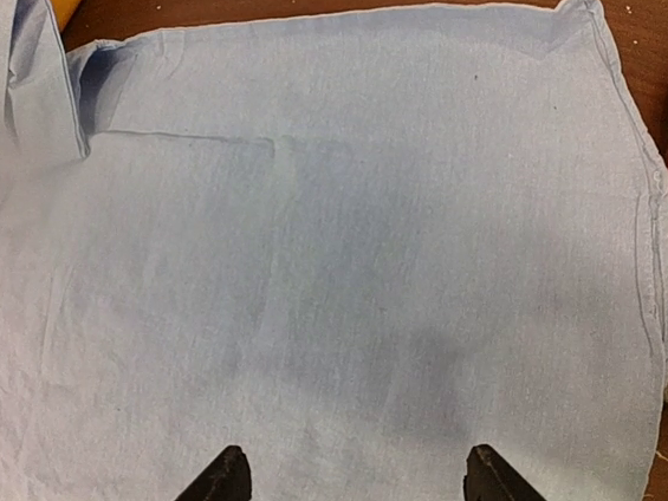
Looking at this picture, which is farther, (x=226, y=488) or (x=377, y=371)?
(x=377, y=371)

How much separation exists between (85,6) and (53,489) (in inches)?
19.12

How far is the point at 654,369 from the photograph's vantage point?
4.28 inches

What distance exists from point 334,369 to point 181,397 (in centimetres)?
8.4

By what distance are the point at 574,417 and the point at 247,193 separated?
0.19 m

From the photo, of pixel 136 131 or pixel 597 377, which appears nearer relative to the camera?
pixel 597 377

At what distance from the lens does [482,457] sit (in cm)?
8.1

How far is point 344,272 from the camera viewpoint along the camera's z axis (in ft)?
0.60

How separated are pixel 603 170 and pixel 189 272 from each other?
21.1 cm

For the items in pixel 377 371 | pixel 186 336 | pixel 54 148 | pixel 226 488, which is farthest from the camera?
pixel 54 148

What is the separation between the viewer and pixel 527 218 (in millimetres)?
163

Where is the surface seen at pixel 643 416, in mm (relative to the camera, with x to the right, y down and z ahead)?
(115, 62, 109)

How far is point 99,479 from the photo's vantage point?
0.611 feet

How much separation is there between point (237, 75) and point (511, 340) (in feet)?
0.73

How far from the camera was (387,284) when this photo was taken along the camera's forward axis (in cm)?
17.8

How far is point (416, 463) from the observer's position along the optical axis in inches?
5.96

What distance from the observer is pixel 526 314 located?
6.01 inches

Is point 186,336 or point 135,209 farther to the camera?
point 135,209

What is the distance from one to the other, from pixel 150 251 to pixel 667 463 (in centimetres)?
29.9

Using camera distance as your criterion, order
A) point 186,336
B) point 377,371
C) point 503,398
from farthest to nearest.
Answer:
point 186,336
point 377,371
point 503,398

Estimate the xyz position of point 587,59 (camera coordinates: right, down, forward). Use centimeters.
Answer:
(13.8, -10.6, 17.3)

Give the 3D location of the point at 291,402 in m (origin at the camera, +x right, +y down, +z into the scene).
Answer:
(-0.020, 0.069, 0.174)

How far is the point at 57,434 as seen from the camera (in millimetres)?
201
